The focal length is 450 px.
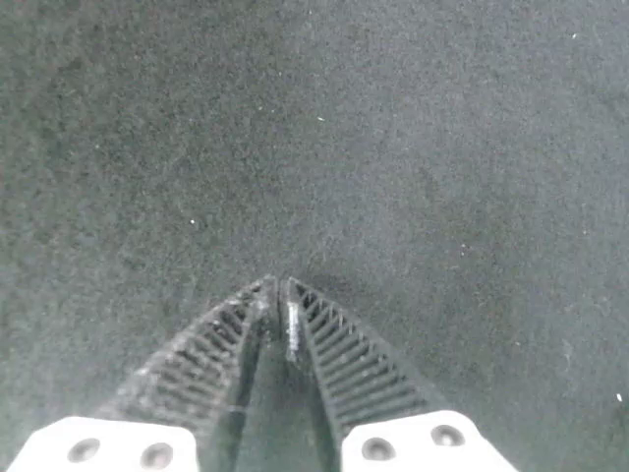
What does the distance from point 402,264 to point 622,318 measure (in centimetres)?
9.0

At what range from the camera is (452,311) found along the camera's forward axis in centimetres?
15.5

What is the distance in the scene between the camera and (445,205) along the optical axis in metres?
0.157

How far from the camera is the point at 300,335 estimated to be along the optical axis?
0.372 ft

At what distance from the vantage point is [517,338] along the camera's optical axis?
15.9cm

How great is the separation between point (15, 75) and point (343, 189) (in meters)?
0.105

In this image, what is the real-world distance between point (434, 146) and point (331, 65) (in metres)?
0.046

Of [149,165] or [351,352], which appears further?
[149,165]

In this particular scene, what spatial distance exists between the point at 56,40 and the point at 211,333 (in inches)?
4.06

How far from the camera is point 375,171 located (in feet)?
0.503

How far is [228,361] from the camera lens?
0.315ft

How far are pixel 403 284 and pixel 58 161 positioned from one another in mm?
114

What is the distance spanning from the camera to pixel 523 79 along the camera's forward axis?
0.169m

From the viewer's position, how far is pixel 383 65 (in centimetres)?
15.8

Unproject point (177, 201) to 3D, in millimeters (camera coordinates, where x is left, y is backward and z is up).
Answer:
(41, -138, 9)

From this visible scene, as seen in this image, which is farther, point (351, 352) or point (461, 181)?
point (461, 181)

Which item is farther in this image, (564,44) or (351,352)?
(564,44)

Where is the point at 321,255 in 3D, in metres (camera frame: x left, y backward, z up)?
(-0.004, -0.147, -0.008)

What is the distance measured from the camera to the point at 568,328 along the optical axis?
0.164 meters

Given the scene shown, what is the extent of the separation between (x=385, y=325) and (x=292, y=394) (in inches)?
1.56

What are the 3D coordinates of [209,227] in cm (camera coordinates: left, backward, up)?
(3.1, -13.9, 0.1)
